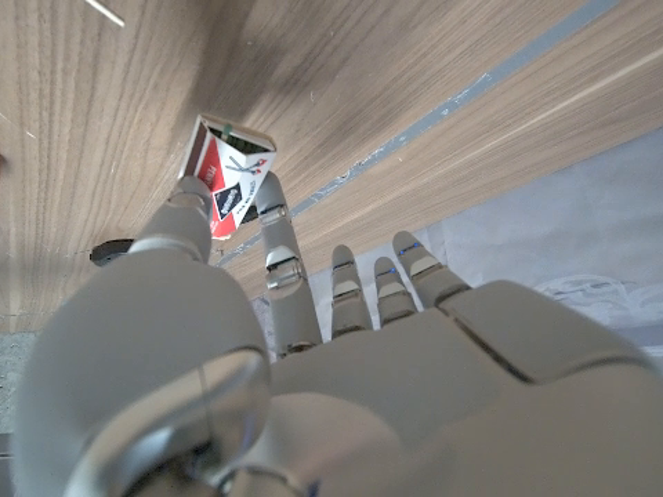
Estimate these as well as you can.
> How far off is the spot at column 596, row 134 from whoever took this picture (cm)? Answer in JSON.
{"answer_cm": 35.8}
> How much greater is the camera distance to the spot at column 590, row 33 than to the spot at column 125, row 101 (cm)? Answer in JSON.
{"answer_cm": 4.5}
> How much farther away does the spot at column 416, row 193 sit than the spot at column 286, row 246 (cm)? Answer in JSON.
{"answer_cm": 26.6}
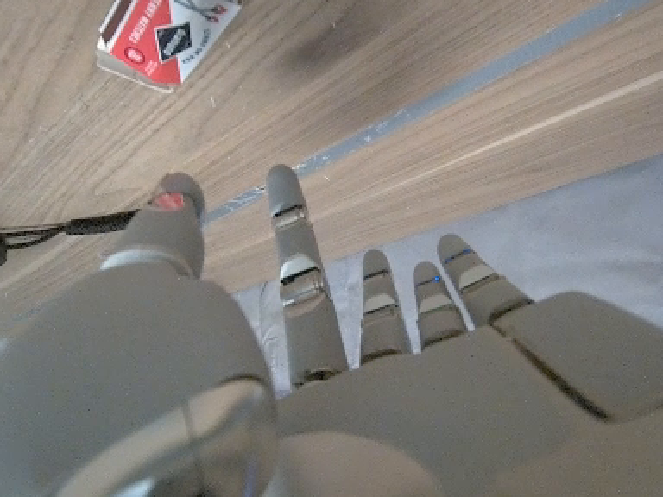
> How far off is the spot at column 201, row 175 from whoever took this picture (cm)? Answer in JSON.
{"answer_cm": 30.0}
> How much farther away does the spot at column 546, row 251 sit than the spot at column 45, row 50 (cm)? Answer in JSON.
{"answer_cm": 26.6}
